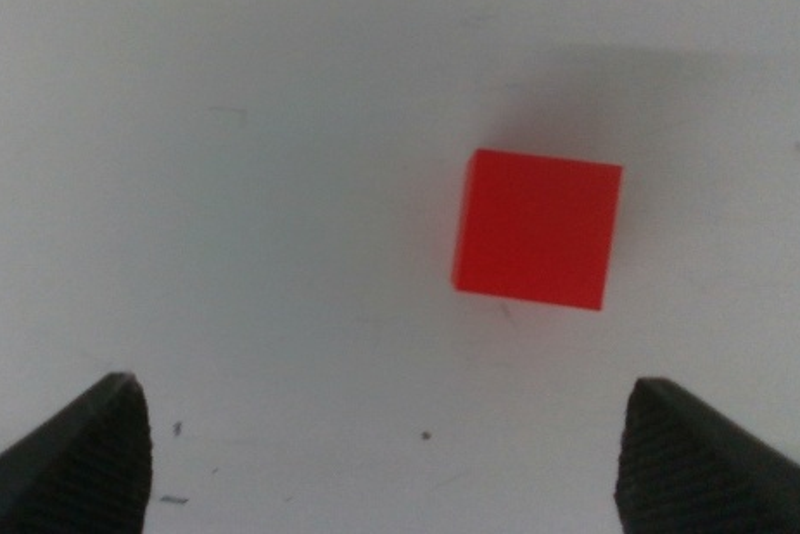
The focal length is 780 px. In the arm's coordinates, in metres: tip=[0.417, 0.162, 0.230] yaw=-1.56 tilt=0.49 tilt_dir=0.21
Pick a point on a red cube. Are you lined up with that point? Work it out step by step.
Red cube: at (539, 206)
Where the gripper would land: (409, 370)
Offset right in the picture ≈ 0.046 m
Offset up in the picture ≈ 0.058 m
Picture right, in the arm's axes = (cos(yaw), sin(yaw)) = (cos(-1.56), sin(-1.56)) = (0.011, -1.000)
Picture up, in the arm's axes = (-sin(yaw), cos(yaw)) = (1.000, 0.011)
Move = offset right × picture right + offset up × picture up = 0.046 × (0.011, -1.000) + 0.058 × (1.000, 0.011) = (0.059, -0.045) m
New position = tip + move = (0.417, 0.162) + (0.059, -0.045) = (0.476, 0.117) m
Length of the move = √(0.059² + (-0.045)²) = 0.074 m
Lined up (within 0.02 m)? 0.074 ≥ 0.02, so no
